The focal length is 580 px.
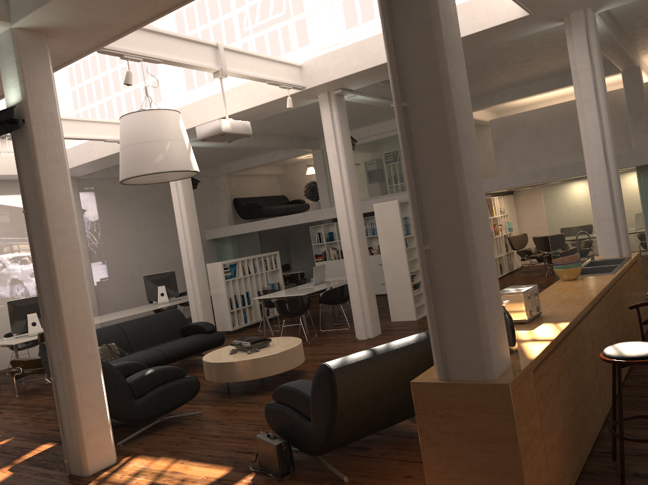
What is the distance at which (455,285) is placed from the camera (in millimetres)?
3766

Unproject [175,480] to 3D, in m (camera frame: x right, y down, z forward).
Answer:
(-1.50, 2.42, 5.96)

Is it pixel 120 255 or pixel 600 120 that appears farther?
pixel 120 255

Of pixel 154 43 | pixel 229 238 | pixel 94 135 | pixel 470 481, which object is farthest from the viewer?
pixel 229 238

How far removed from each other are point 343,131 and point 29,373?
783 centimetres

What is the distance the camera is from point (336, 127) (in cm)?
1161

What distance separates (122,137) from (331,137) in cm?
397

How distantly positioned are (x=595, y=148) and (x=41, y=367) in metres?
10.9

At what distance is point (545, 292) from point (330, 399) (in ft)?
10.2

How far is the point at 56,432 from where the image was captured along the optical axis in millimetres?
8502

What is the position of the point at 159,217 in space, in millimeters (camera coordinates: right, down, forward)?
(-5654, -872, 20093)

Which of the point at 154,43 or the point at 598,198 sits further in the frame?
the point at 598,198

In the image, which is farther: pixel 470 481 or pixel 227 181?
pixel 227 181

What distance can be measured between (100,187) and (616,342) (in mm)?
15873

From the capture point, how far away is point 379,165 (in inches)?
729

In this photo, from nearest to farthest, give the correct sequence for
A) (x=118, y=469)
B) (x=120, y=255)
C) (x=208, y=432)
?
(x=118, y=469)
(x=208, y=432)
(x=120, y=255)

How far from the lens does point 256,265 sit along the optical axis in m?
16.1

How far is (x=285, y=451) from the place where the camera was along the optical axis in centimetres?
565

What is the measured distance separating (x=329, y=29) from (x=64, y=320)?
8067mm

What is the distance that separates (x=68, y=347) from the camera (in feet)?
21.2

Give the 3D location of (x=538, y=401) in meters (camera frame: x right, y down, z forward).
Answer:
(1.48, 1.10, 4.01)

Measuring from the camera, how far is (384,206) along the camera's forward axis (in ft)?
42.9

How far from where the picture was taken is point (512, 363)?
4.01 metres
